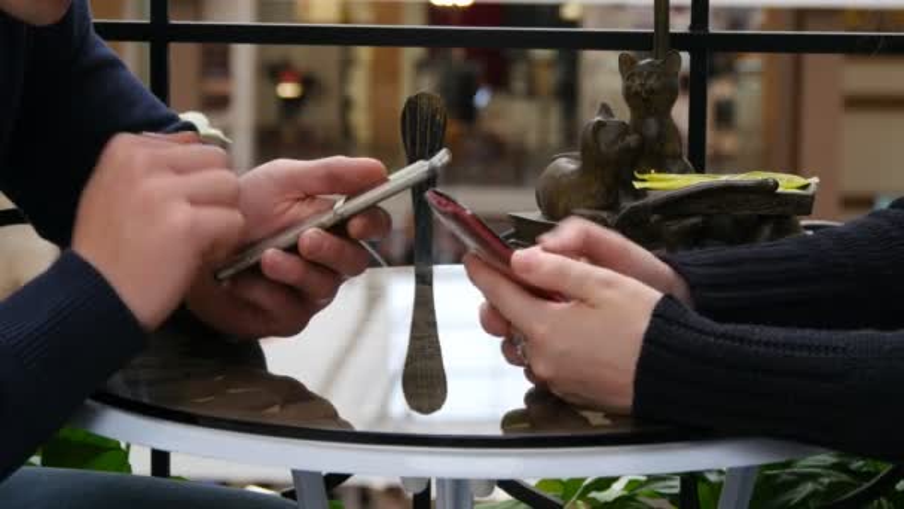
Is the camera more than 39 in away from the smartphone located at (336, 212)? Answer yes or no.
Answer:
Yes
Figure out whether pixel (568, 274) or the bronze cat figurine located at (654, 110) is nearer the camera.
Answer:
Pixel (568, 274)
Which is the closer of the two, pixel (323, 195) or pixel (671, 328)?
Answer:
Pixel (671, 328)
